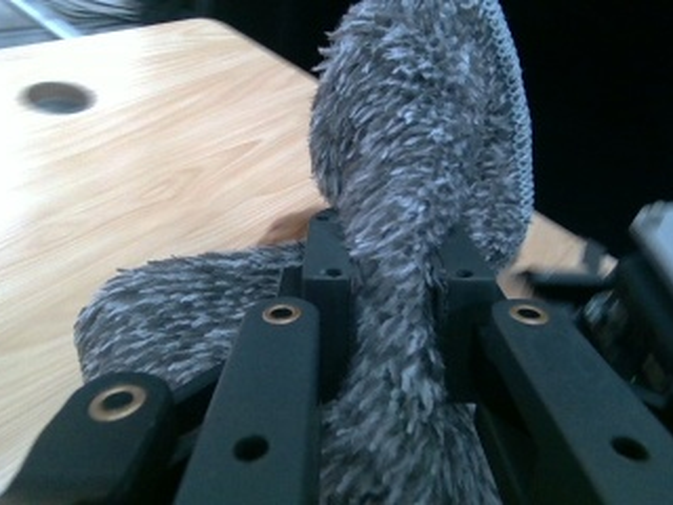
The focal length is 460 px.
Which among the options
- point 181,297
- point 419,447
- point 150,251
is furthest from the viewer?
point 150,251

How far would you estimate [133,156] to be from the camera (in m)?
0.356

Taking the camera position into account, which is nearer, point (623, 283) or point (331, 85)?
point (331, 85)

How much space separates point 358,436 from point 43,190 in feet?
1.023

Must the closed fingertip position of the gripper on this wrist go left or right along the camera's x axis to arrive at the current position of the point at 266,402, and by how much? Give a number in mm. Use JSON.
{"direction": "left", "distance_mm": 17}

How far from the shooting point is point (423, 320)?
86mm

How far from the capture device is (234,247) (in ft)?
1.045

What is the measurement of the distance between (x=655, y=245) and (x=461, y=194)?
0.095 metres

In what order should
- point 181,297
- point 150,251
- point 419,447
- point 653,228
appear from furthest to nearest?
point 150,251 > point 653,228 > point 181,297 > point 419,447

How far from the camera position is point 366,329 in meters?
0.087

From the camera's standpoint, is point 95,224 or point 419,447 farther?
point 95,224

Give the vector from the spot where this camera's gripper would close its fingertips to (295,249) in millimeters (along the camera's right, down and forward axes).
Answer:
(-19, 4, 10)

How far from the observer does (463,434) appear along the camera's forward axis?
0.081m

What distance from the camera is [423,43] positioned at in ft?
0.342

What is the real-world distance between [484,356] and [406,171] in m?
0.042

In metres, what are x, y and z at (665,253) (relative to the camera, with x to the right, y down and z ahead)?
(0.111, 0.000, 0.149)

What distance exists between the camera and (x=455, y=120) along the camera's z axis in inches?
4.04

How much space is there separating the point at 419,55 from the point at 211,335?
0.077m

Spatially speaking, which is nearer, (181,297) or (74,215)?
(181,297)

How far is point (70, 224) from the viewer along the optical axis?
11.64 inches

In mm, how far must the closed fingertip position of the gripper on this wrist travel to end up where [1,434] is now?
204

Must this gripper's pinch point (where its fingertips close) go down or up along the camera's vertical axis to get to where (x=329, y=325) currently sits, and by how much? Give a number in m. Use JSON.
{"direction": "down", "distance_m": 0.018}

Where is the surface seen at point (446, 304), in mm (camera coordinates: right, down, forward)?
(20, 9, 83)

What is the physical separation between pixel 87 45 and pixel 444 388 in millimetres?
504

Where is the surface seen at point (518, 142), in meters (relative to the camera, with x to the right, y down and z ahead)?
(0.053, -0.032, 0.131)

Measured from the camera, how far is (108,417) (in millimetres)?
58

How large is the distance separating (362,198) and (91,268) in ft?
0.770
